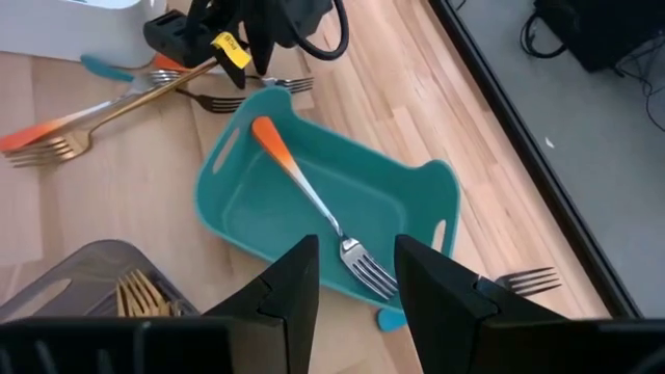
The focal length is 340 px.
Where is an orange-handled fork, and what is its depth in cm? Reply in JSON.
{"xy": [358, 260], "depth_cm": 31.6}
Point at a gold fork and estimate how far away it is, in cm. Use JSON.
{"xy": [60, 149], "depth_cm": 30.0}
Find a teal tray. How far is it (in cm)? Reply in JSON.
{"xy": [389, 198], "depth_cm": 36.2}
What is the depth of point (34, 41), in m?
0.313
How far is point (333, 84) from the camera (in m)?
0.415
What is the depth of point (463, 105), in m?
0.459
